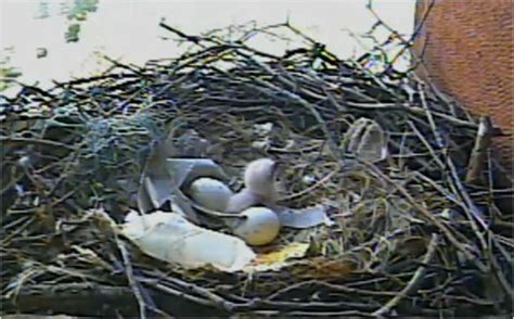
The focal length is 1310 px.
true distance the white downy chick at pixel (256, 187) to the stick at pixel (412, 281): 36cm
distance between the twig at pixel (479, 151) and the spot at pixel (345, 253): 27cm
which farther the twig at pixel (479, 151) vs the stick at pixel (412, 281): the twig
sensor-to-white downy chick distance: 174cm
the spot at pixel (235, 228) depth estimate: 168cm
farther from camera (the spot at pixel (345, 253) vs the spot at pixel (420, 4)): the spot at pixel (420, 4)
